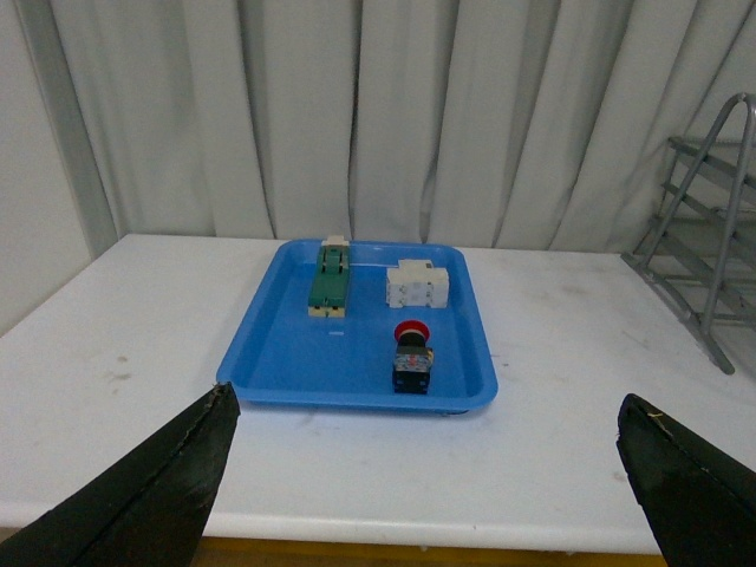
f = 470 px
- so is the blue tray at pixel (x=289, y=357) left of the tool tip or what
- yes
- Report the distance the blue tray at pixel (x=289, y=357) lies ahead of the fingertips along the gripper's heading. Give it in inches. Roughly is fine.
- The blue tray at pixel (x=289, y=357) is 13 inches ahead.
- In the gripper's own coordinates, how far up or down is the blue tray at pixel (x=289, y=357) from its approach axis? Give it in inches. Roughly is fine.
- For the arm to point straight at the blue tray at pixel (x=289, y=357), its up/down shift in the gripper's own frame is 10 inches down.
